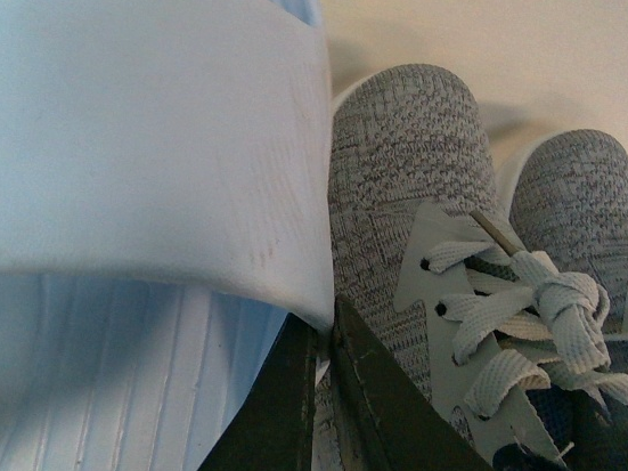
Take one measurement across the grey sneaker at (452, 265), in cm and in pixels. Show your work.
True size ~ 13.5 cm
Opposite edges: (341, 100), (569, 439)
Size in pixels = sqrt((569 - 341)**2 + (439 - 100)**2) = 409 px
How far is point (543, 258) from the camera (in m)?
0.127
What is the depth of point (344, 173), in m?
0.166
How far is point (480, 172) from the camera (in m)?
0.167
